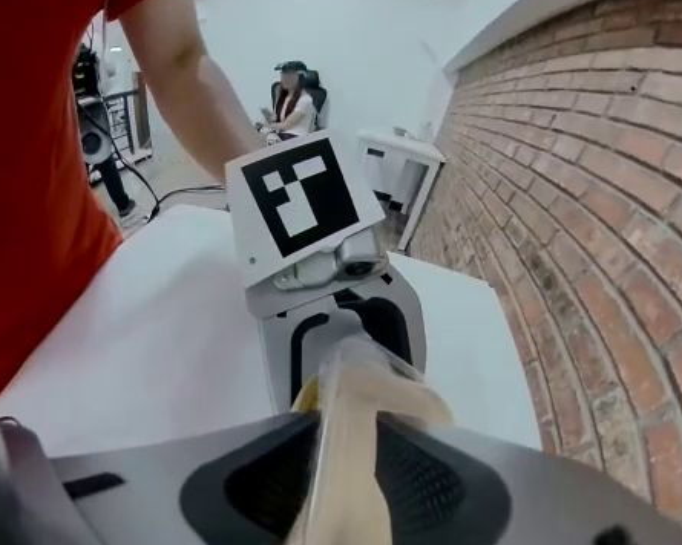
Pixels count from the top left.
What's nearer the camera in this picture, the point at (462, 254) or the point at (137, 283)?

the point at (137, 283)

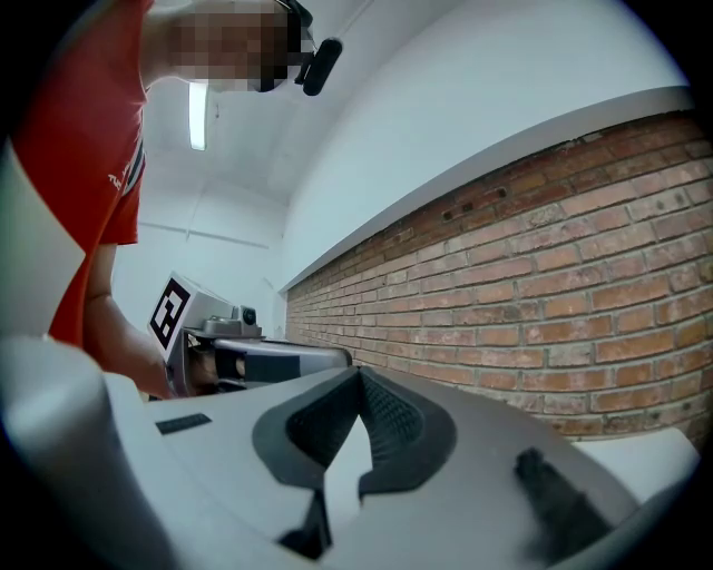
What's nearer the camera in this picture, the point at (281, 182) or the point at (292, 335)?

the point at (292, 335)

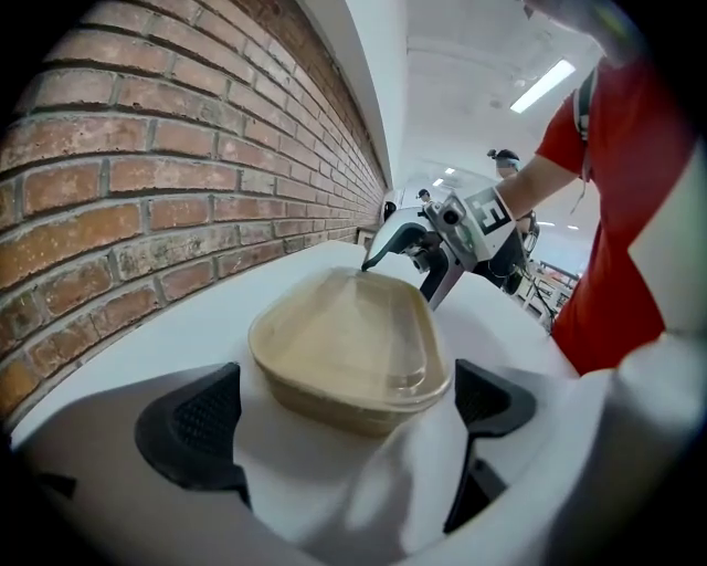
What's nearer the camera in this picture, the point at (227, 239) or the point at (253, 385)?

the point at (253, 385)

